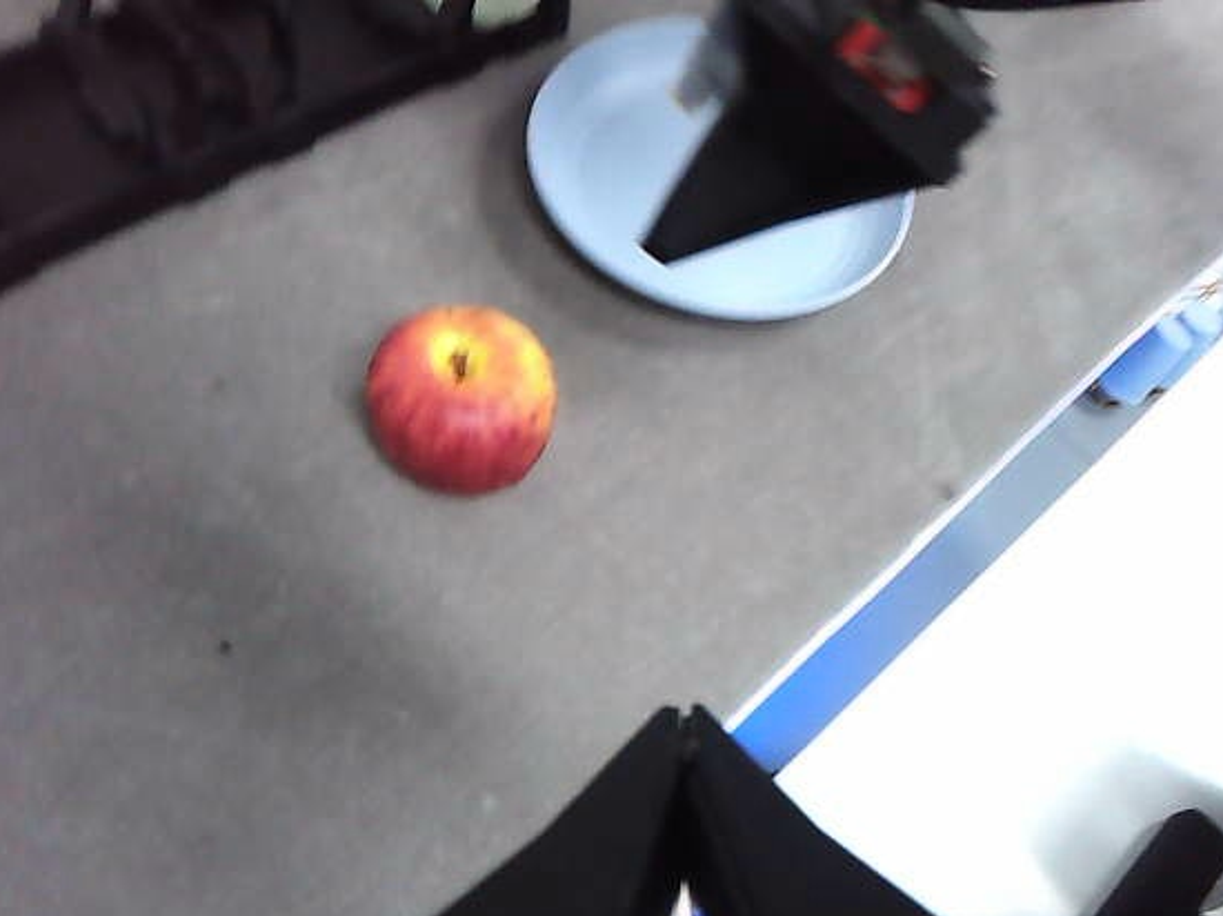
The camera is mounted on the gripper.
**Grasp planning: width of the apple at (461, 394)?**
7.8 cm

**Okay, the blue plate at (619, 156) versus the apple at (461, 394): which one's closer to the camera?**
the apple

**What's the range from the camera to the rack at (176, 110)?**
46.8 cm

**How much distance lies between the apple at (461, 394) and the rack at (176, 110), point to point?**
21.3 cm

